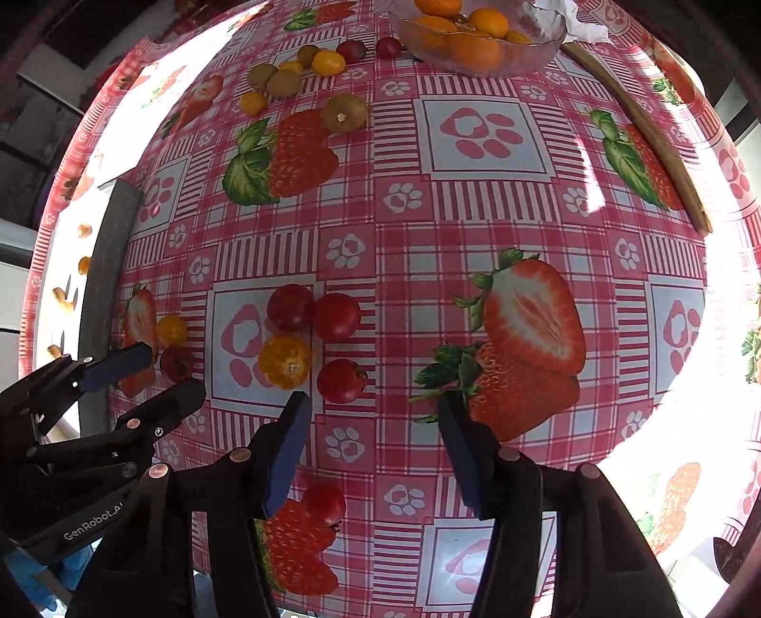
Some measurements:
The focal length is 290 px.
<question>Tell me how wide the red cherry tomato near (336, 312) is. (in cm)</question>
<answer>2.0 cm.</answer>
<question>how far is it the red cherry tomato near (336, 312) to the kiwi near (284, 84)
(in cm)</question>
<answer>17.6 cm.</answer>
<question>what is distance of the kiwi near (284, 84) to the camera
(in cm)</question>
<answer>15.0 cm.</answer>
